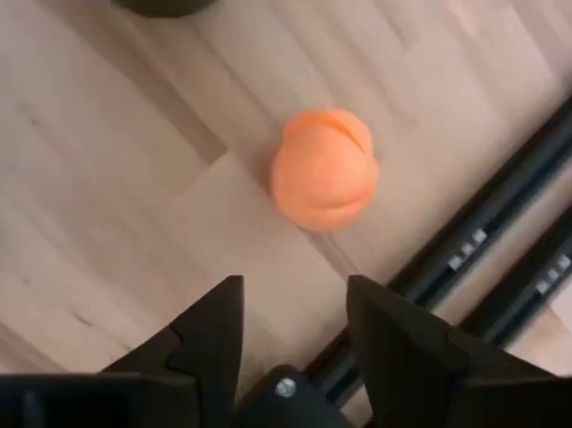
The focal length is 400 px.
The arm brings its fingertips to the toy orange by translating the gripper 1.5 cm right, 1.9 cm up and 6.7 cm forward.
